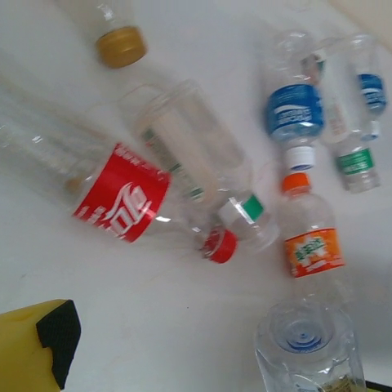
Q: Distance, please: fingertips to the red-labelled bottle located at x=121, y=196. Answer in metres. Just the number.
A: 0.143
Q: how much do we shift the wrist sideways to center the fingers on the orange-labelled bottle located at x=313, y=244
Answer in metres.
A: right by 0.080
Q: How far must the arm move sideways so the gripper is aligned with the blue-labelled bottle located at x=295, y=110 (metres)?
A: right by 0.065
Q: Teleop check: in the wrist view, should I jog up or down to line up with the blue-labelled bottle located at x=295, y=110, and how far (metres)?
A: up by 0.004
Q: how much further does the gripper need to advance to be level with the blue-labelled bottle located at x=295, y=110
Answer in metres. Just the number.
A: 0.285
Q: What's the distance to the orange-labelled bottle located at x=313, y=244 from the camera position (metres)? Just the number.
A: 0.329
